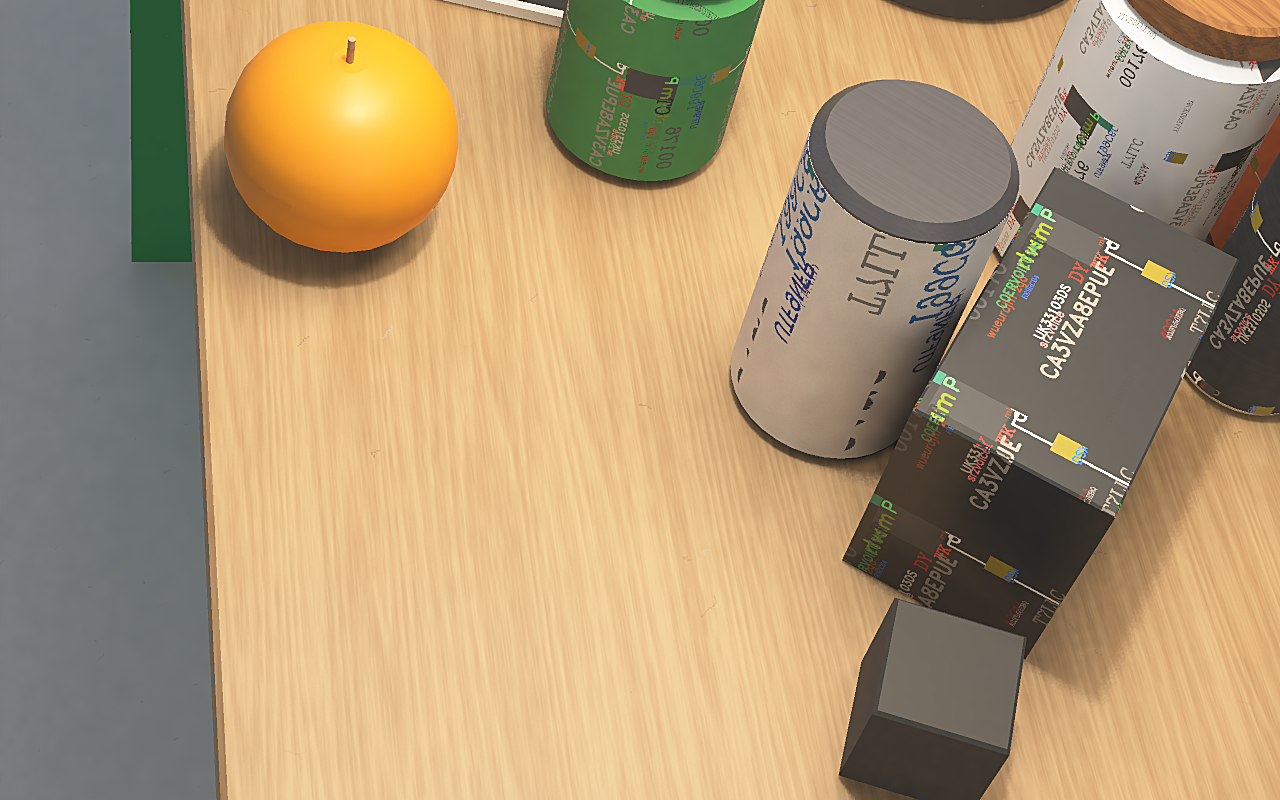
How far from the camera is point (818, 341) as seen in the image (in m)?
0.704

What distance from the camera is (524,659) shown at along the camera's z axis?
687mm

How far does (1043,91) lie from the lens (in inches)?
30.44

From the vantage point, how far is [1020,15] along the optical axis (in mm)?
897

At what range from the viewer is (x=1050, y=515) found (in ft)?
2.182

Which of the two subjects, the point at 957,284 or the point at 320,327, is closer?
the point at 957,284

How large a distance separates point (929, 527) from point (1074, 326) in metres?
0.077

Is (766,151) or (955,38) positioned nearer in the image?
(766,151)

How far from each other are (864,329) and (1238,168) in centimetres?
15.9

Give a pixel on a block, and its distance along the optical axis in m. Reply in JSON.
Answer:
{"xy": [933, 705], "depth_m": 0.654}

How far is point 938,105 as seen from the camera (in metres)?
0.687

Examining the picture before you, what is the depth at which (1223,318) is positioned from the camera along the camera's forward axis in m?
0.772

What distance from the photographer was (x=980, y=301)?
0.692m

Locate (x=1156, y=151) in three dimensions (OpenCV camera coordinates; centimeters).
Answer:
(17.1, -8.2, 74.0)

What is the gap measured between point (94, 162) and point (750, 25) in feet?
4.118

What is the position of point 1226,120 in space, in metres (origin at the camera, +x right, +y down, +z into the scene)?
(0.191, -0.091, 0.727)

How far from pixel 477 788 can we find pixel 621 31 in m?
0.260

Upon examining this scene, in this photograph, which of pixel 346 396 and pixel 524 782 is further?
pixel 346 396
